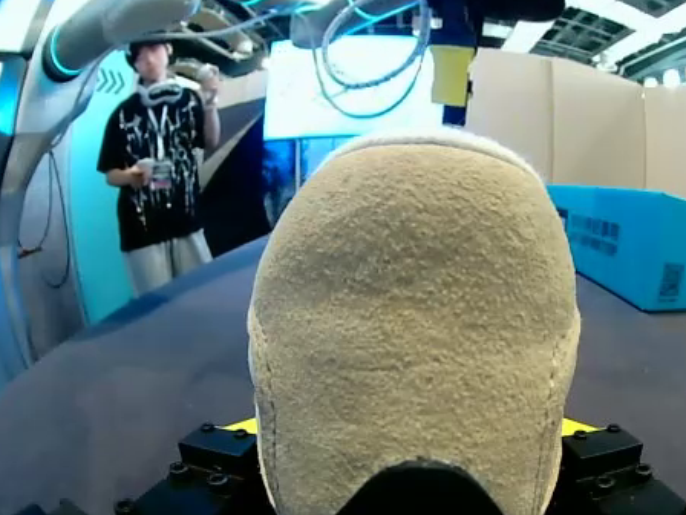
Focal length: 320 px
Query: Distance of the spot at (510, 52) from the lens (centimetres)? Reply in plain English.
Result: Measured from the camera, the spot at (510, 52) is 158.0 centimetres away.
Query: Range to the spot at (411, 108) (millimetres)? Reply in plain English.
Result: Looking through the camera, the spot at (411, 108) is about 1621 millimetres away.
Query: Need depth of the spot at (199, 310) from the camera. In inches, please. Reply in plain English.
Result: Seen from the camera, the spot at (199, 310) lies at a depth of 12.9 inches.
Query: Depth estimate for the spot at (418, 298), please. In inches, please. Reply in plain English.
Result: The spot at (418, 298) appears at a camera distance of 1.9 inches.
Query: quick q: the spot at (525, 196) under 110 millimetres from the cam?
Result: Yes.
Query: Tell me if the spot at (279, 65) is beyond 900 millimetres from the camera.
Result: Yes.
